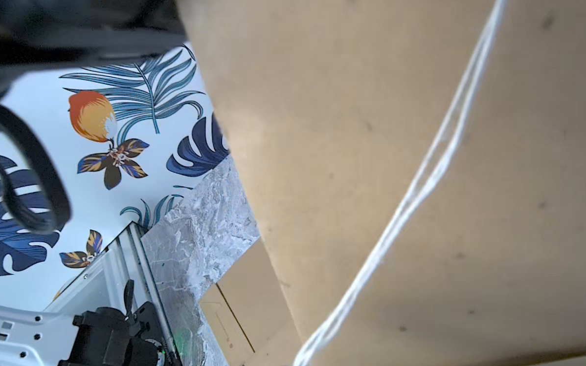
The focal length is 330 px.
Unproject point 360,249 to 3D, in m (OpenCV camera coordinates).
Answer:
(0.020, 0.019, 0.097)

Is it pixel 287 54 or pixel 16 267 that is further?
pixel 16 267

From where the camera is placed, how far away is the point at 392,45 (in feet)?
0.229

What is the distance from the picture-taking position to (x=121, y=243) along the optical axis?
686 mm

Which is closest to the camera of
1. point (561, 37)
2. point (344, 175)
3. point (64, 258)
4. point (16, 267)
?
point (561, 37)

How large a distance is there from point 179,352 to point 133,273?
7.94 inches

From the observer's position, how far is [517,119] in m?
0.073

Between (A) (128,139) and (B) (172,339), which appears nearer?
(B) (172,339)

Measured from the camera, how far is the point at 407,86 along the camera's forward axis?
0.240 feet

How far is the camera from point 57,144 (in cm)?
56.6

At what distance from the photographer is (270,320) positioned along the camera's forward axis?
449mm

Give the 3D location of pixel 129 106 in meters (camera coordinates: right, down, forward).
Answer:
(-0.294, -0.128, 0.603)

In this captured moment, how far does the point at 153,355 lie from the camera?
469 mm

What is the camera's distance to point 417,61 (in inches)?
2.77

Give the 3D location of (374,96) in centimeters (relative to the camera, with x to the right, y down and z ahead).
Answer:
(1.8, -1.8, 7.5)

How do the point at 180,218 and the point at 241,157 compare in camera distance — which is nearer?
the point at 241,157

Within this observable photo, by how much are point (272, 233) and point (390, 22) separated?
63 millimetres

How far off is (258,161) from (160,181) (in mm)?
672

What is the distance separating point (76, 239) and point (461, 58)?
30.20 inches

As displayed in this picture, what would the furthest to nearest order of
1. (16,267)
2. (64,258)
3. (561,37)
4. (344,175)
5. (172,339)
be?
(64,258), (16,267), (172,339), (344,175), (561,37)

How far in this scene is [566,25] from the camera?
0.208 ft

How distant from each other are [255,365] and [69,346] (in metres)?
0.217

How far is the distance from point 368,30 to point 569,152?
5.3 cm
